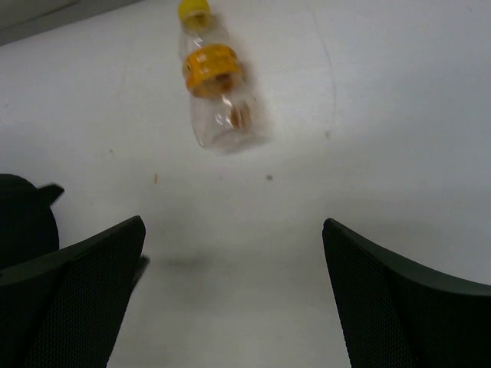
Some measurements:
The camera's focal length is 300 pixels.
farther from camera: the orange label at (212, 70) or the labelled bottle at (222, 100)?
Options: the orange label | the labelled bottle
the labelled bottle

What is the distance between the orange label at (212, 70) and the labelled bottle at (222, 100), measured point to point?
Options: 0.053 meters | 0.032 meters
0.053 meters

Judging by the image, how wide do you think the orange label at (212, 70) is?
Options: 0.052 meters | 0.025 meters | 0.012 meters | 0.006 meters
0.052 meters

